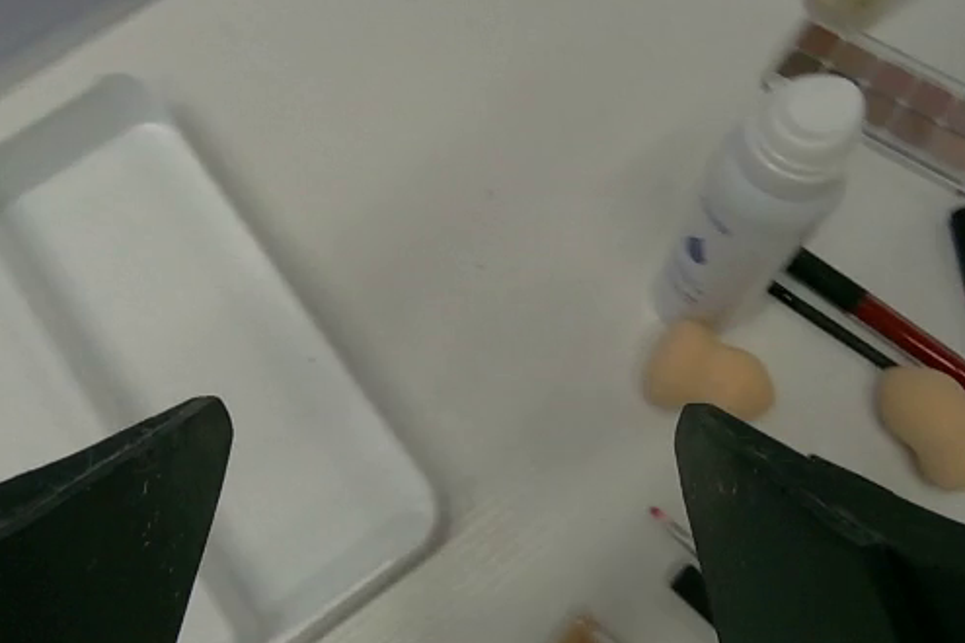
If the lens is focused on the brown palette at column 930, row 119, should I tell the photographer to turn the focus farther or nearer to sharpen the white bottle at column 774, row 178? Answer: nearer
If you scanned the image starting at its left edge, which would you reach last, the brown palette or the white bottle at column 774, row 178? Answer: the brown palette
Rotate the picture 90 degrees clockwise. Does the brown palette end up above or below the white bottle at column 774, row 178? Answer: below
Would panning the wrist camera slightly left bring the white ridged tray at column 73, row 285 nearer the image centre? Answer: yes
